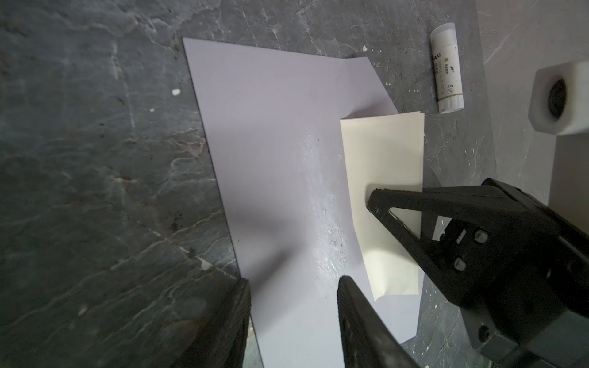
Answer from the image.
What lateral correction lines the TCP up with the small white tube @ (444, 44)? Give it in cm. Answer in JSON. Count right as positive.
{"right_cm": 18.7}
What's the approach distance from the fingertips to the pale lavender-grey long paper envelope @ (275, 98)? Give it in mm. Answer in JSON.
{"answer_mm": 58}
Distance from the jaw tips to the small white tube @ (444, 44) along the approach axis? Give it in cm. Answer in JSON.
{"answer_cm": 22.6}
